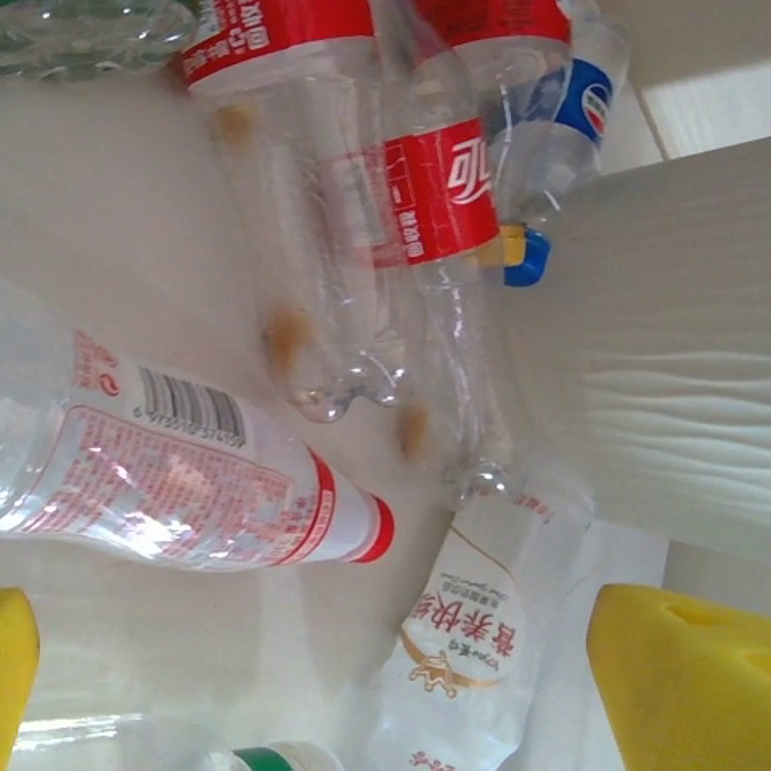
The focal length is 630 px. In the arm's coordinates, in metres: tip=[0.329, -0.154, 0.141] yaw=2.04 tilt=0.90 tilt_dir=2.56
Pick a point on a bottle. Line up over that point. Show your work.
Bottle: at (28, 39)
Spot straight below the gripper: (85, 534)
Gap right in the picture ≈ -0.003 m
Gap up in the picture ≈ 0.112 m
Picture right, in the arm's axes = (cos(yaw), sin(yaw)) = (cos(2.04), sin(2.04)) = (-0.452, 0.892)
Picture up, in the arm's axes = (-sin(yaw), cos(yaw)) = (-0.892, -0.452)
Move = gap right × picture right + gap up × picture up = -0.003 × (-0.452, 0.892) + 0.112 × (-0.892, -0.452) = (-0.099, -0.053) m
Goal = tip + move = (0.329, -0.154) + (-0.099, -0.053) = (0.230, -0.207) m
Length of the move = √((-0.099)² + (-0.053)²) = 0.112 m
Lined up before the move (within 0.02 m)? 0.112 ≥ 0.02, so no
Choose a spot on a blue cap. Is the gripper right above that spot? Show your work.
Blue cap: at (527, 273)
Spot straight below the gripper: (85, 534)
Gap right in the picture ≈ 0.240 m
Gap up in the picture ≈ 0.078 m
Picture right, in the arm's axes = (cos(yaw), sin(yaw)) = (cos(2.04), sin(2.04)) = (-0.452, 0.892)
Picture up, in the arm's axes = (-sin(yaw), cos(yaw)) = (-0.892, -0.452)
Move = gap right × picture right + gap up × picture up = 0.240 × (-0.452, 0.892) + 0.078 × (-0.892, -0.452) = (-0.178, 0.179) m
Goal = tip + move = (0.329, -0.154) + (-0.178, 0.179) = (0.151, 0.025) m
Length of the move = √((-0.178)² + 0.179²) = 0.252 m
Lined up (within 0.02 m)? 0.252 ≥ 0.02, so no
